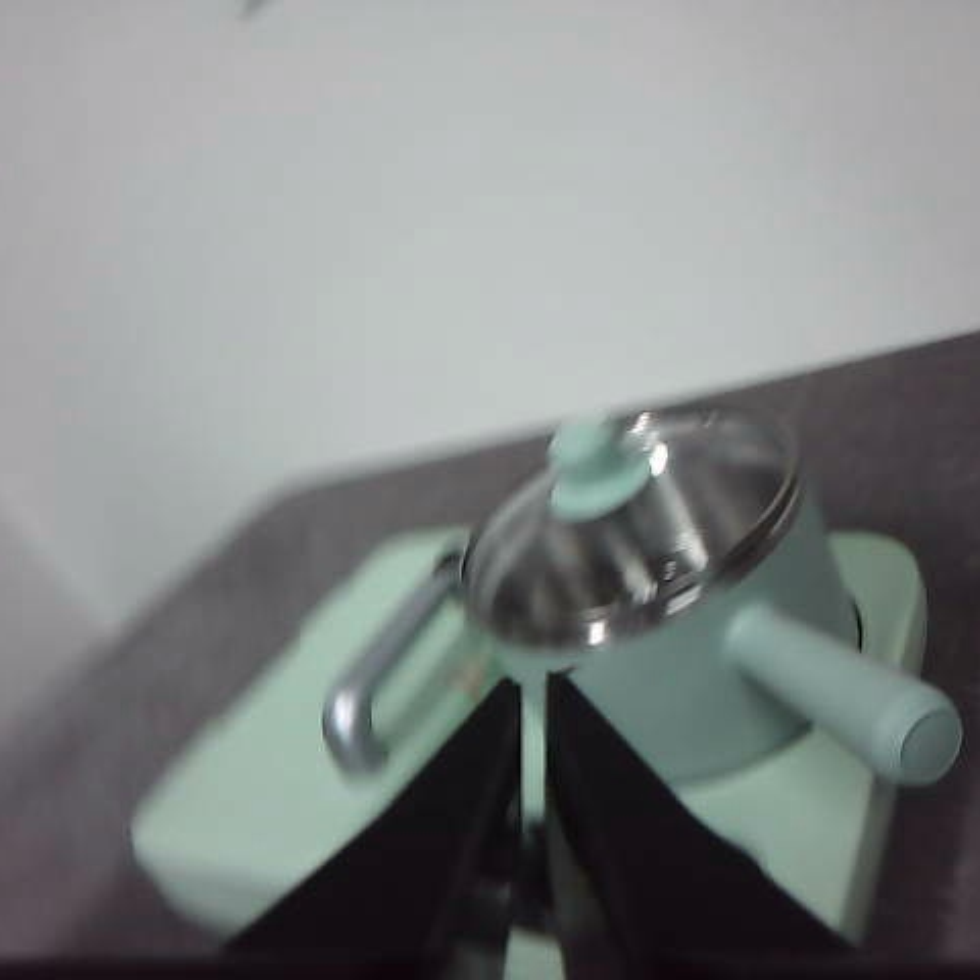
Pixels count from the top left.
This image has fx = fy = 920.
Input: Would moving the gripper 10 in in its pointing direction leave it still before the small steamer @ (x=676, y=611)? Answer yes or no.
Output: No
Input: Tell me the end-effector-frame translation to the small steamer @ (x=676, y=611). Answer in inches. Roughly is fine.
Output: right by 2, then down by 4, then forward by 7
